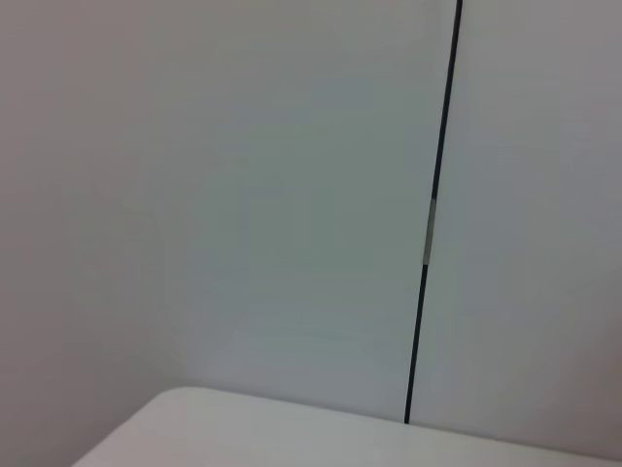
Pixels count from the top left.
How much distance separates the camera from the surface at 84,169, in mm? 467 millimeters.
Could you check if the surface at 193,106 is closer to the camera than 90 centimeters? Yes.
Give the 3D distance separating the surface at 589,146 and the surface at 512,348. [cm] 15.1 centimeters.
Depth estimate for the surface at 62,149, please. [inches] 18.4 inches.
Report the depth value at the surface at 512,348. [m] 0.433 meters.
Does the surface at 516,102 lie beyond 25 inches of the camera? No.
